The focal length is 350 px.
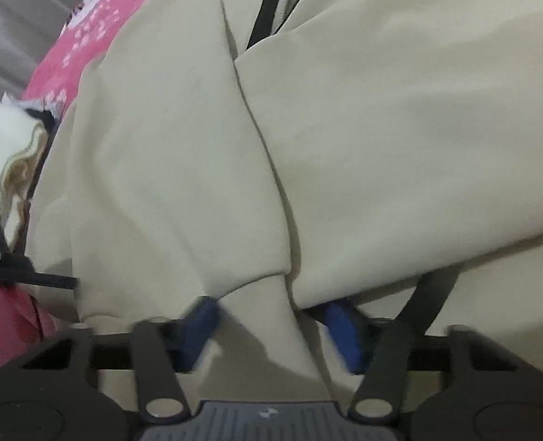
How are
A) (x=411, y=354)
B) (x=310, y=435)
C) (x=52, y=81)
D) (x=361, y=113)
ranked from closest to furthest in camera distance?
(x=310, y=435) → (x=411, y=354) → (x=361, y=113) → (x=52, y=81)

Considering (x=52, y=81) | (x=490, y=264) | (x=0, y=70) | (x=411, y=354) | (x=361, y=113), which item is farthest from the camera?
(x=0, y=70)

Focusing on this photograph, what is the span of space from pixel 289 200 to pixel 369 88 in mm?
65

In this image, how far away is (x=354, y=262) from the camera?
0.128 meters

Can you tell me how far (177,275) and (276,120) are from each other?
92mm

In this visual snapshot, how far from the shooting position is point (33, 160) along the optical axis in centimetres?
35.2

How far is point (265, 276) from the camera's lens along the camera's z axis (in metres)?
0.146

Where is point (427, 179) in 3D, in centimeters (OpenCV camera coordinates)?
(5.9, -1.6, 12.5)

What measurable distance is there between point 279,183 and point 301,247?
0.033m

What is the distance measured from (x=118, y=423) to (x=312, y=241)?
0.107m

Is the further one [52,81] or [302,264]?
[52,81]

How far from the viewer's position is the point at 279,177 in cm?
16.3

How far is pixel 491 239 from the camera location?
108mm

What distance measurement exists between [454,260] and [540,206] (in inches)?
1.58

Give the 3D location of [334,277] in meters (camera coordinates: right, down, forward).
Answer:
(0.024, 0.021, 0.131)

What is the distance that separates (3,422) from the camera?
1.64 inches

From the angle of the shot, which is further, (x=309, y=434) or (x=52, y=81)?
(x=52, y=81)

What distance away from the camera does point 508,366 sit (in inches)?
2.50

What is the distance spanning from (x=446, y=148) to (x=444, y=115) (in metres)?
0.015

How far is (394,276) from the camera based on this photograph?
0.395ft

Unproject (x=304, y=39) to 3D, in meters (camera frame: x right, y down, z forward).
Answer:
(0.019, -0.101, 0.179)

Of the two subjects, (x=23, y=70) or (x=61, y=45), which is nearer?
(x=61, y=45)

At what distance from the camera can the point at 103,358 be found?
0.257ft
